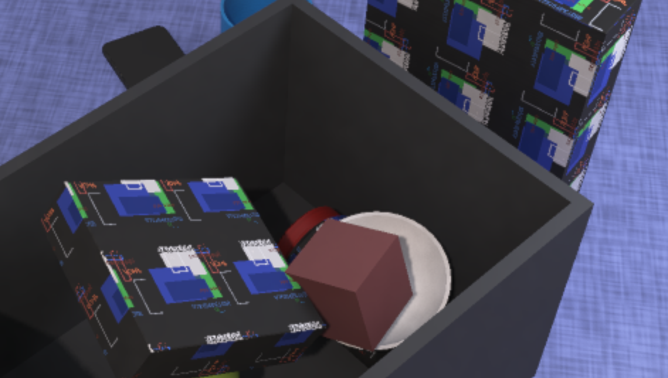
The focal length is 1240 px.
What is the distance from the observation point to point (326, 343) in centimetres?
103.6

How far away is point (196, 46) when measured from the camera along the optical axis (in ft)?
4.152

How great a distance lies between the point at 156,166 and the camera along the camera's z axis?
97.8 cm

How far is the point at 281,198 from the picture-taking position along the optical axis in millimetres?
1135

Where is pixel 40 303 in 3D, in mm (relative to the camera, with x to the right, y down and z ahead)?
(-232, 91, 971)

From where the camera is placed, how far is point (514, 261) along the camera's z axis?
829 millimetres

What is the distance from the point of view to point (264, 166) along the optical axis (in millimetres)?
1105

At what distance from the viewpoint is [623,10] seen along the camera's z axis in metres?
0.927

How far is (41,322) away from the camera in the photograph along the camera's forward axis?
988 millimetres

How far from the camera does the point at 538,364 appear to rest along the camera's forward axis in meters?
1.018

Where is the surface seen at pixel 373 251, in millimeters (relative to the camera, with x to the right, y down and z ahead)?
(28, 44, 873)
